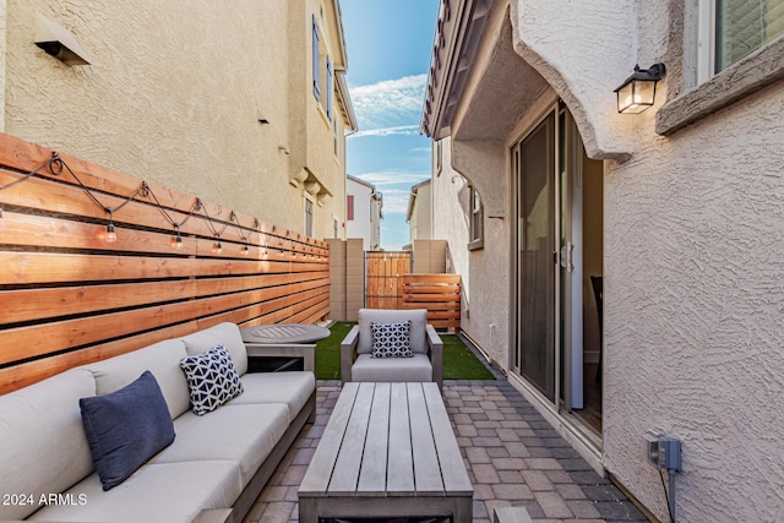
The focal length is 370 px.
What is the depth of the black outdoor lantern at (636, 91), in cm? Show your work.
Edges: (663, 62), (619, 113)
Real size ≈ 34.0 cm
Apparent size = √((663 − 619)² + (113 − 62)²) = 67 px
Depth = focal length × real size / apparent size = 370 × 34.0 / 67 = 187.8 cm
